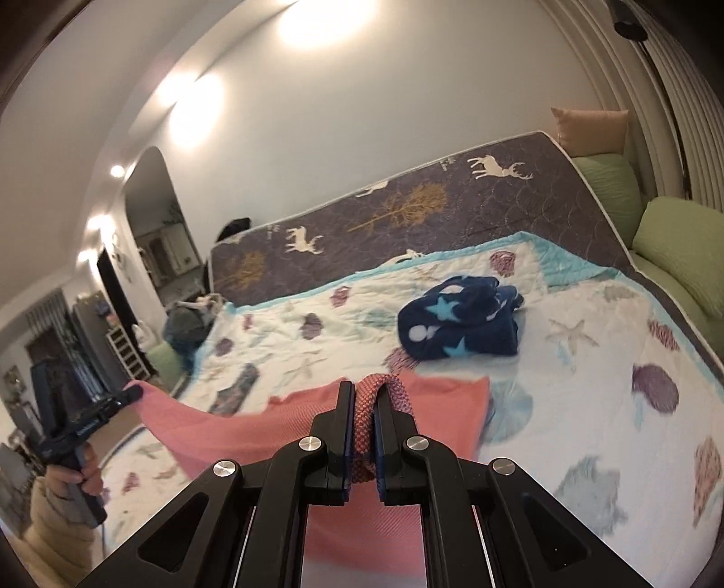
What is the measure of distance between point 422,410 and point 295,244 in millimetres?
1165

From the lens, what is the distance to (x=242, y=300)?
1384mm

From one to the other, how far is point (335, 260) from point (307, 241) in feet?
0.751

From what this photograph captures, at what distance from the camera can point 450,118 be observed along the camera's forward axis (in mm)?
996

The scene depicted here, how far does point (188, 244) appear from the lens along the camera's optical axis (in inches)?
133.51

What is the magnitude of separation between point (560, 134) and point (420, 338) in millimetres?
1120

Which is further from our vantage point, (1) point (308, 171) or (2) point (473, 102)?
(1) point (308, 171)

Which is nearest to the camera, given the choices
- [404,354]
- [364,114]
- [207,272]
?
[404,354]

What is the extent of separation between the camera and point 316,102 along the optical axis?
1117 mm

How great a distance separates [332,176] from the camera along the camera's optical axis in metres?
1.293

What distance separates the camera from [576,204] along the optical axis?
28.00 inches

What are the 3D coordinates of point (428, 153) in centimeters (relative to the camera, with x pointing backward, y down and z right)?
(-111.1, -76.5, 29.9)

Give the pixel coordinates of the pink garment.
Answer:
(254, 420)

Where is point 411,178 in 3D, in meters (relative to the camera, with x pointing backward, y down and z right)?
(-1.126, -0.622, 0.210)

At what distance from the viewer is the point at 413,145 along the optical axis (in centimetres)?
111.4

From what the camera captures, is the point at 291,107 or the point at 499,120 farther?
the point at 291,107

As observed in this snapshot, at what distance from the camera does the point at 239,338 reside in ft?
3.974

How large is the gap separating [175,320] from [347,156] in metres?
1.211
